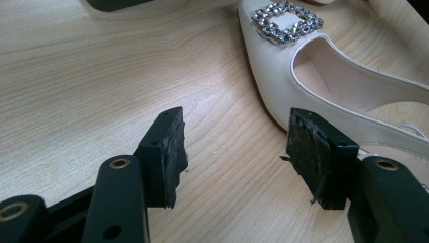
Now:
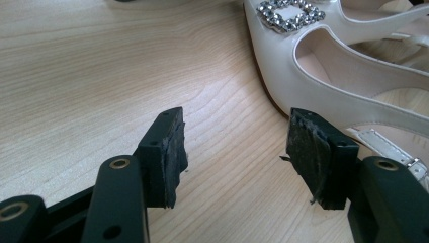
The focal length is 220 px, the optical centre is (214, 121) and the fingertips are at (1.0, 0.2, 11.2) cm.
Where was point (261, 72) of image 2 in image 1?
[257, 84]
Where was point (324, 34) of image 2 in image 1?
[322, 43]
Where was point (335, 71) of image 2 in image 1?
[333, 80]
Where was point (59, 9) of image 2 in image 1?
[36, 23]
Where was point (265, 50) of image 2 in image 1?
[261, 61]
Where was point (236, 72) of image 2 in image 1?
[230, 85]
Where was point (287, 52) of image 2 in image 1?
[285, 64]
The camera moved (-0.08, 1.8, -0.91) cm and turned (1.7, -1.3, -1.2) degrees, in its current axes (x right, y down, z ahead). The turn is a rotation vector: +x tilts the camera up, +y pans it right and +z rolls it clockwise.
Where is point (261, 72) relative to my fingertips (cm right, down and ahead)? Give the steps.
Same point in image 1: (257, 84)
Lens distortion: small
Without the rotation = (257, 84) rotated by (-1.7, 1.3, 1.2) degrees = (263, 91)
Shift in y = 91 - 72 = 19 px
Pixels from centre = 91 - 121 = -30 px
Depth = (focal length * move down - pixels from centre * move ahead) / shift = (220 * 1.8 - (-30) * (-0.91)) / 19 = (396 - 27.3) / 19 = 368.7 / 19 = 19.4 cm
Right of the camera = (x - centre x) * depth / focal length = (261 - 214) * 19.4 / 220 = 4.1 cm
Down from the camera = (y - centre y) * depth / focal length = (72 - 121) * 19.4 / 220 = -4.3 cm
Offset = (right, down, depth) - fingertips = (4.1, -4.3, 19.4) - (1.0, 0.2, 11.2) = (3.1, -4.5, 8.2) cm
If I closed now, would that point be between the fingertips? no
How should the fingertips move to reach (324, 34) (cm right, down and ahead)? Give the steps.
Same point in image 1: (322, 43)
Lens distortion: small
Without the rotation = (322, 43) rotated by (-1.7, 1.3, 1.2) degrees = (329, 52)
Shift in y = 52 - 34 = 18 px
Pixels from centre = 52 - 121 = -69 px
Depth = (focal length * move down - pixels from centre * move ahead) / shift = (220 * 1.8 - (-69) * (-0.91)) / 18 = (396 - 62.79) / 18 = 333.21 / 18 = 18.5 cm
Right of the camera = (x - centre x) * depth / focal length = (324 - 214) * 18.5 / 220 = 9.2 cm
Down from the camera = (y - centre y) * depth / focal length = (34 - 121) * 18.5 / 220 = -7.3 cm
Offset = (right, down, depth) - fingertips = (9.2, -7.3, 18.5) - (1.0, 0.2, 11.2) = (8.2, -7.5, 7.3) cm
If I closed now, would that point be between the fingertips? no
